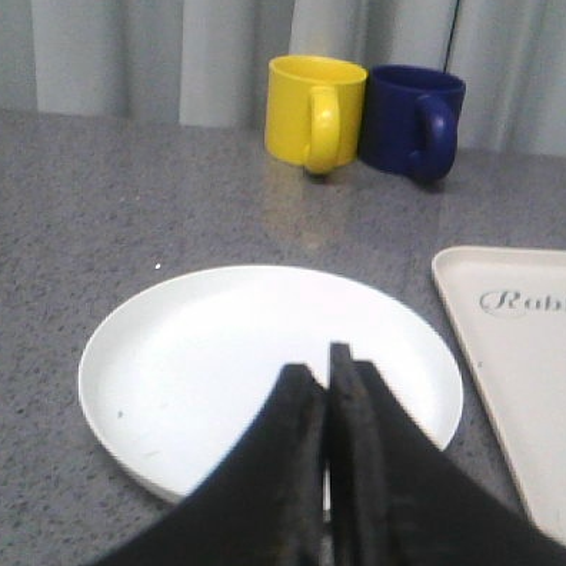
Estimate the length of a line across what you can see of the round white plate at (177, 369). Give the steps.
Physical size ~ 18.2 cm
Opposite edges: (82, 407), (437, 336)
Size in the image = sqrt((437 - 82)**2 + (407 - 336)**2) = 362 px
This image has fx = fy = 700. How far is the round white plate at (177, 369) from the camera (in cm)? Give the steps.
Distance from the camera = focal length * physical size / size in the image = 700 * 18.2 / 362 = 35.2 cm
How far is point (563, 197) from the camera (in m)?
0.620
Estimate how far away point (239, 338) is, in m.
0.388
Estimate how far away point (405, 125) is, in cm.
60.2
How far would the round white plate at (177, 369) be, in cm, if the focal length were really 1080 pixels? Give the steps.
Distance from the camera = focal length * physical size / size in the image = 1080 * 18.2 / 362 = 54.3 cm
